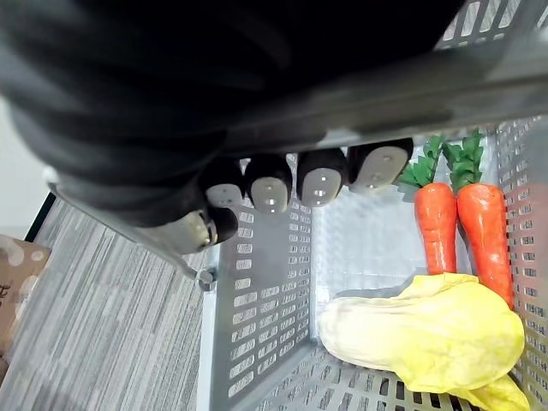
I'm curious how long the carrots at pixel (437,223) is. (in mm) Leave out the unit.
101

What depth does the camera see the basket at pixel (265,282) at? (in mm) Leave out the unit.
244

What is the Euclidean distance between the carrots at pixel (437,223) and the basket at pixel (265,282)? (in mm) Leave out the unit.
202

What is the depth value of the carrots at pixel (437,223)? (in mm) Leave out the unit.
285

